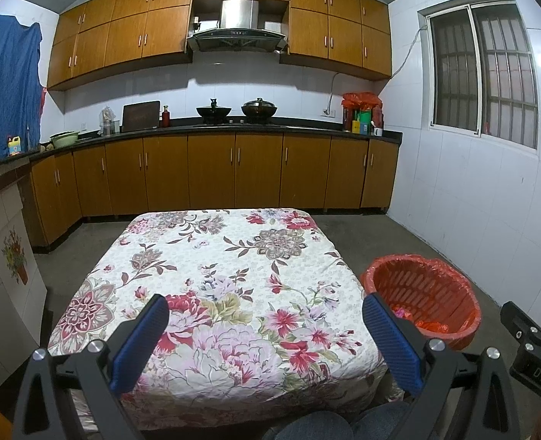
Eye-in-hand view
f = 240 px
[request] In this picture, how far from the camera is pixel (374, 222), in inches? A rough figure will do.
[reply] 81in.
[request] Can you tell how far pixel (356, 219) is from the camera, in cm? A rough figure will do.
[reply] 210cm.
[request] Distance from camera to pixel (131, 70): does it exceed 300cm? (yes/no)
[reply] No.
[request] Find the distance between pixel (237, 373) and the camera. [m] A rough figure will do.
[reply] 0.24m.
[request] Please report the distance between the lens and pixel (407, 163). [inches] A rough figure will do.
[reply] 75in.
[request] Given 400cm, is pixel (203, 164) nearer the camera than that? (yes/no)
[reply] Yes.
